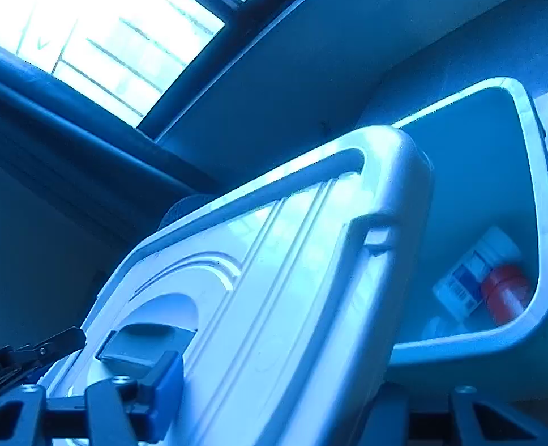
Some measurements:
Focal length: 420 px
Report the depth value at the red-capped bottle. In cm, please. 32.6 cm
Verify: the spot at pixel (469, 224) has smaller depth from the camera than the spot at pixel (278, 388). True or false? false
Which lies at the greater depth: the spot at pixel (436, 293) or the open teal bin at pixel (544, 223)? the spot at pixel (436, 293)
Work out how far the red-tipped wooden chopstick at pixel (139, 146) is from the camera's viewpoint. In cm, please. no red-tipped wooden chopstick visible
